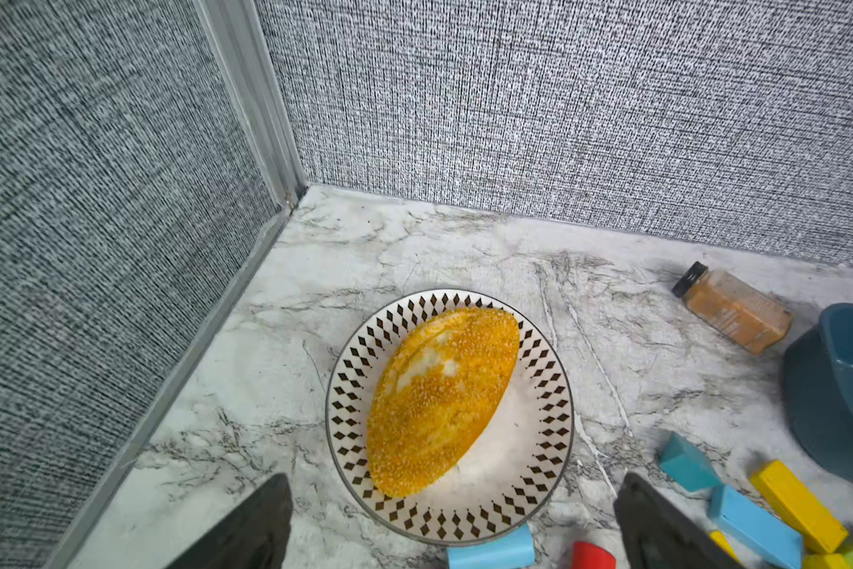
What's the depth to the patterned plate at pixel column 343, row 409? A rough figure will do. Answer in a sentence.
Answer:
The distance from the camera to the patterned plate at pixel column 343, row 409 comes out to 27 cm.
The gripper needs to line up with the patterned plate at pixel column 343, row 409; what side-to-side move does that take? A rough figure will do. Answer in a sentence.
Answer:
The lateral offset of the patterned plate at pixel column 343, row 409 from the gripper fingertips is 8 cm left.
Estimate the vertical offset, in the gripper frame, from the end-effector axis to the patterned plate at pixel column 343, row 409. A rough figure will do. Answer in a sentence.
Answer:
The up/down offset of the patterned plate at pixel column 343, row 409 from the tool axis, in gripper coordinates, is 11 cm down.
